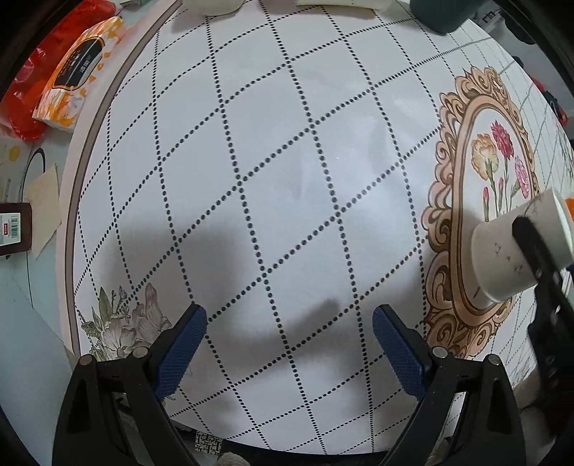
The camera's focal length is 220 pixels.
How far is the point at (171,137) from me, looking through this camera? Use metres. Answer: 0.127
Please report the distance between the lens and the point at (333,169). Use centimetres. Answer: 12.8
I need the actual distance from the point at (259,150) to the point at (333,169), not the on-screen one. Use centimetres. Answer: 4.7
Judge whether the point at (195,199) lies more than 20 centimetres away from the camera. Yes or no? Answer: no
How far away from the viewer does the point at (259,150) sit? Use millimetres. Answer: 127
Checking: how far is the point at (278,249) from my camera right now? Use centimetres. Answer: 13.7
